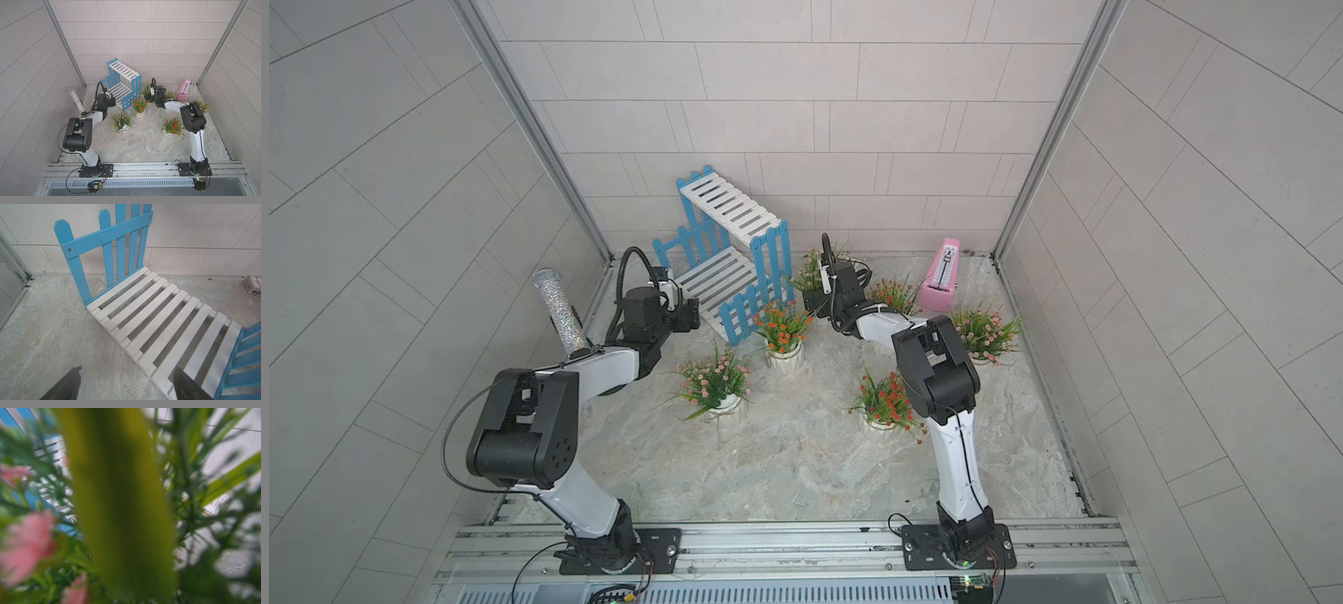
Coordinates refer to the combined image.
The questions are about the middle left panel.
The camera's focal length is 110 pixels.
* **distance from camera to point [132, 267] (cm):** 31.7
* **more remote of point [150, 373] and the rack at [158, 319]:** rack at [158, 319]
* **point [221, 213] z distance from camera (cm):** 26.7
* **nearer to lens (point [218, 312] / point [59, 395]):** point [59, 395]
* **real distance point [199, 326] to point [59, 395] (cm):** 26.1
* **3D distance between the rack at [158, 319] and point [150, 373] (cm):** 10.6
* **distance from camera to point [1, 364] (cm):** 19.5
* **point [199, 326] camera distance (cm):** 24.3
